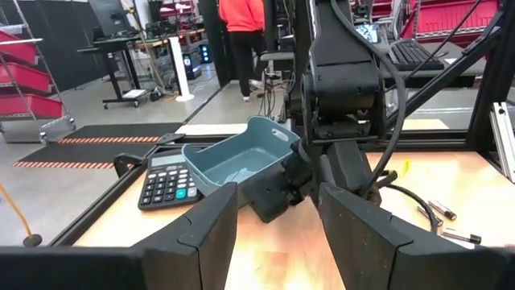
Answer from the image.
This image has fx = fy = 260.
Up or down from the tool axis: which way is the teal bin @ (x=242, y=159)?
Down.

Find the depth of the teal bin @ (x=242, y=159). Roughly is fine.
543 millimeters.

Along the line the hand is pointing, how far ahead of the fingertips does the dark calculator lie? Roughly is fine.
335 millimeters.

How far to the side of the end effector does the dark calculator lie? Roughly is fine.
181 millimeters to the left.

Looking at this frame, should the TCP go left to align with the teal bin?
Yes.

